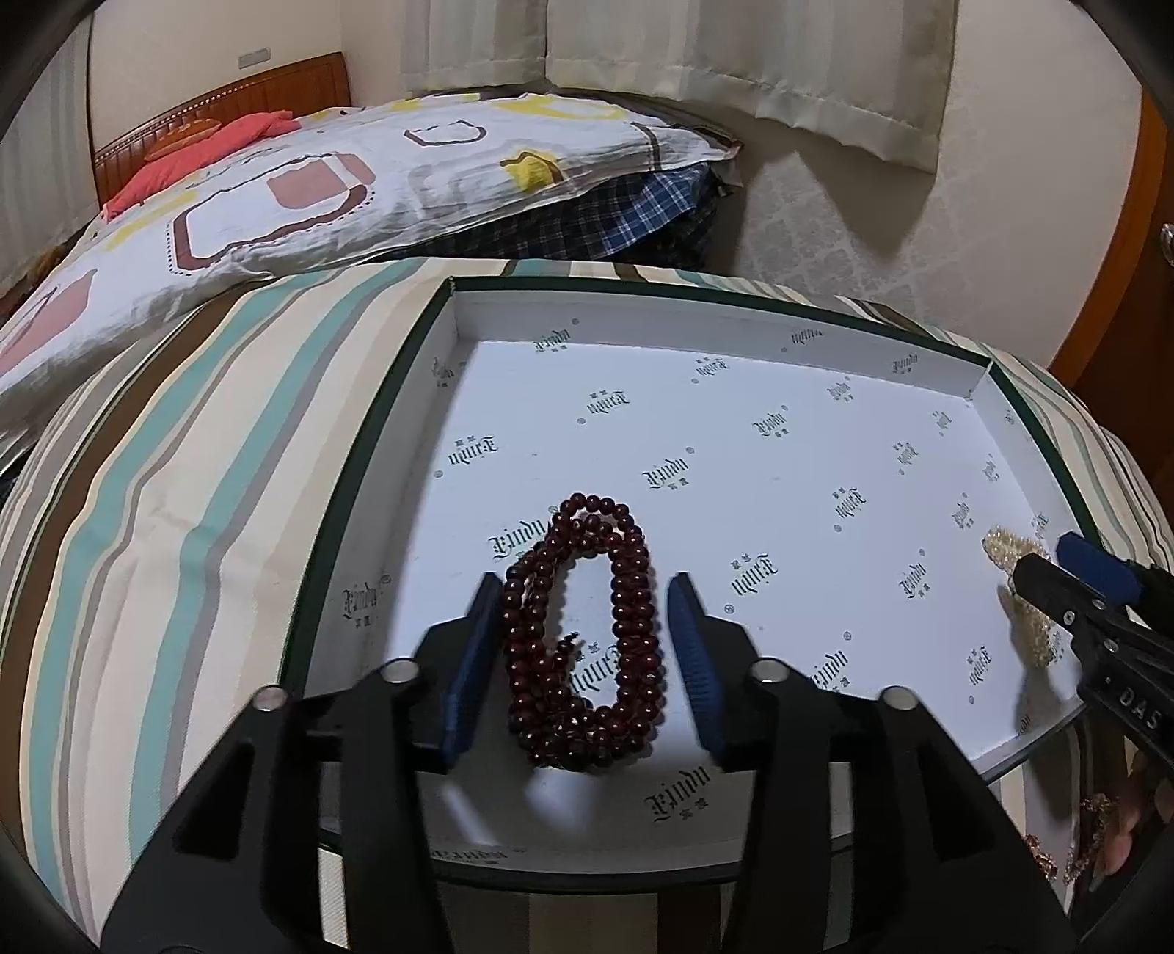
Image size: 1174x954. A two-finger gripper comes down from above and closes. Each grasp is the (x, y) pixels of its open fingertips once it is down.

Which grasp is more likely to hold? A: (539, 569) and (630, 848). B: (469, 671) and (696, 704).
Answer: B

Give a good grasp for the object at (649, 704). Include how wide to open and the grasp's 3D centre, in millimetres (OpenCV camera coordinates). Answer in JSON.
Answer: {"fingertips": [[536, 604], [675, 616]], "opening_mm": 41, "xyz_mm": [6, 40, 126]}

